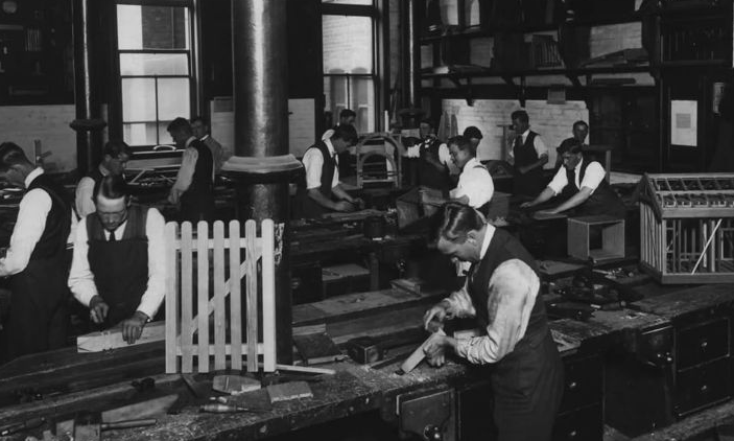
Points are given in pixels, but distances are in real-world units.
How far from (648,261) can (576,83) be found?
535 centimetres

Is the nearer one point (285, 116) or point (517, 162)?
point (285, 116)

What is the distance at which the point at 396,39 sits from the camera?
46.3ft

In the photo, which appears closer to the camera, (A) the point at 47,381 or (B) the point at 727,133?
(A) the point at 47,381

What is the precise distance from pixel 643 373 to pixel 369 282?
8.29 ft

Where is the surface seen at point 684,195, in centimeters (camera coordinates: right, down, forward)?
(236, -18, 619)

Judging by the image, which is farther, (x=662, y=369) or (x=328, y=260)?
(x=328, y=260)

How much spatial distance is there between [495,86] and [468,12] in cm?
147

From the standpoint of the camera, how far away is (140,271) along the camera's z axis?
4.66 metres

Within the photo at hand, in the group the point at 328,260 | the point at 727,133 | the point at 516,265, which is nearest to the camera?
the point at 516,265

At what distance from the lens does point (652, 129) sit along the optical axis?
9896 mm

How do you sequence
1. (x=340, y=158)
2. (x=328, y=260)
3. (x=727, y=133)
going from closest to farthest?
1. (x=328, y=260)
2. (x=727, y=133)
3. (x=340, y=158)

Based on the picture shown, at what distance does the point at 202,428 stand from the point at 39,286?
2138 millimetres

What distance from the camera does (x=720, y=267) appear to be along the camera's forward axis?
236 inches

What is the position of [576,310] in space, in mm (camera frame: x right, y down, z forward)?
(1195, 514, 4753)

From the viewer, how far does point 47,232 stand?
16.0 feet

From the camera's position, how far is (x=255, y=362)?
375cm

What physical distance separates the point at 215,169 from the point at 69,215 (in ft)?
16.5

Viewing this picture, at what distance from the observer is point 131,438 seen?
126 inches

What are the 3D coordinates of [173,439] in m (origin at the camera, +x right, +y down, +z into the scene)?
(-0.74, 0.84, 3.19)

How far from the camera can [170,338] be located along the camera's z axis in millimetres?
3748

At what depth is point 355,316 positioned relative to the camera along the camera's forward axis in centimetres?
482

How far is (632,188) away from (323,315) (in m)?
5.43
